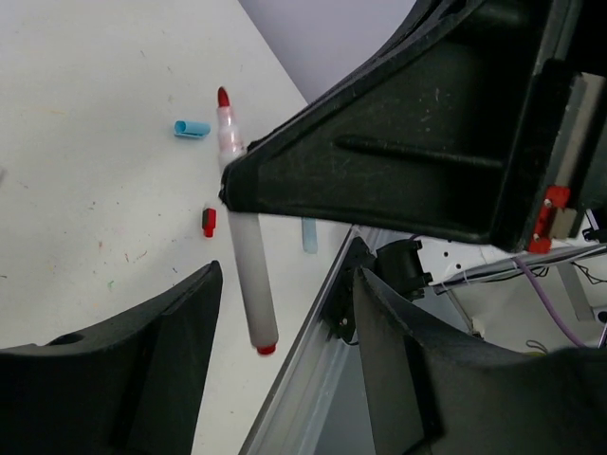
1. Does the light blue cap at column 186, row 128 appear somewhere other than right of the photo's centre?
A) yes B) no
A) yes
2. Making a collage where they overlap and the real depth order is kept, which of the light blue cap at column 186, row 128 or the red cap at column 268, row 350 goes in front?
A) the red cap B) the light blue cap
A) the red cap
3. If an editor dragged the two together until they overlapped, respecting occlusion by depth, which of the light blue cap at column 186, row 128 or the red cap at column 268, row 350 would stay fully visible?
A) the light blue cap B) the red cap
B) the red cap
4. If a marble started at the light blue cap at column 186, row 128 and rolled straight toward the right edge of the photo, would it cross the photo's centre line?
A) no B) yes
B) yes
